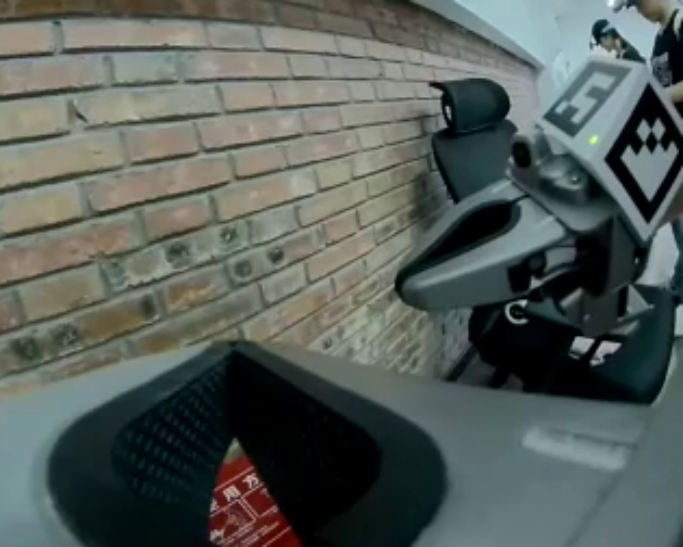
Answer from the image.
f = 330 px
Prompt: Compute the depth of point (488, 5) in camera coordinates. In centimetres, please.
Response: 125.1 cm.

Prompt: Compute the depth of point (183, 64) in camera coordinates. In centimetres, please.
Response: 39.2 cm.

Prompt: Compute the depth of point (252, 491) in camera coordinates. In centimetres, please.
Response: 53.2 cm.

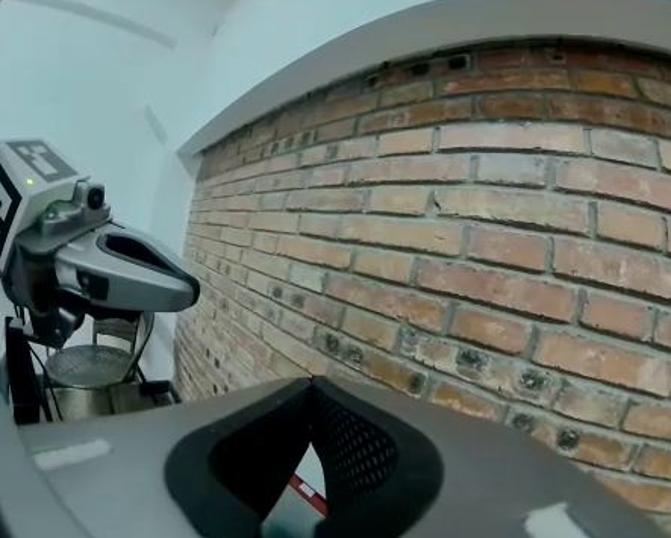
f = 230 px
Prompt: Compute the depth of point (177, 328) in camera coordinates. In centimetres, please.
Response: 107.4 cm.

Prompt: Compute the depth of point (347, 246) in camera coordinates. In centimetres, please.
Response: 45.6 cm.

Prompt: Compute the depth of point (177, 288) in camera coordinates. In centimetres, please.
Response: 14.1 cm.

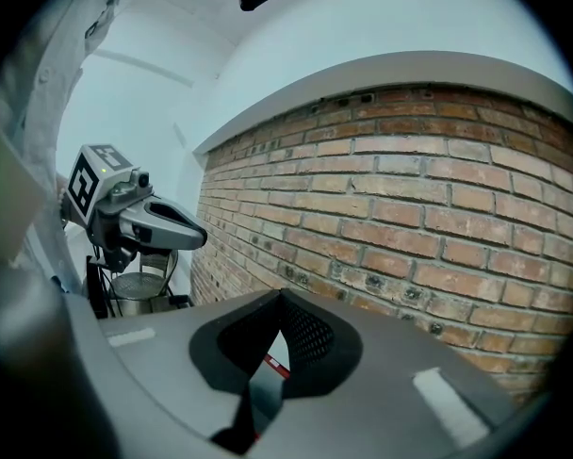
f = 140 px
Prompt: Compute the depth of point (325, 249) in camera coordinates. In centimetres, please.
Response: 38.9 cm.

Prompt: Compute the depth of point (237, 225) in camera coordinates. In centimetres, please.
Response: 67.6 cm.

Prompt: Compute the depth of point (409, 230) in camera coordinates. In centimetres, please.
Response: 26.2 cm.

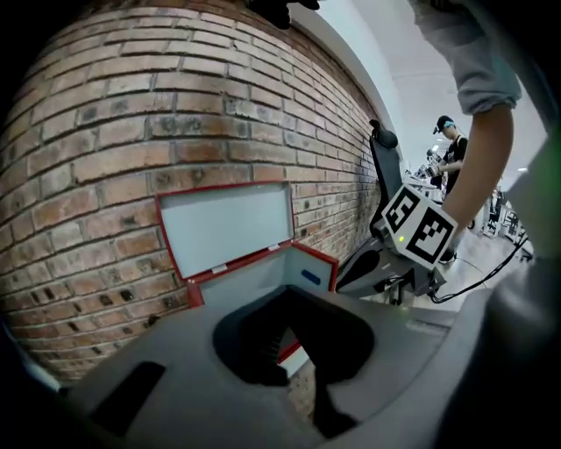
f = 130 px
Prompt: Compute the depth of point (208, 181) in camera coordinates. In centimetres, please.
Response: 28.3 cm.

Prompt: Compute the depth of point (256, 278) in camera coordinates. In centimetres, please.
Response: 39.4 cm.

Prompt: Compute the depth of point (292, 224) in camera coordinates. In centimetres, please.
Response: 45.2 cm.

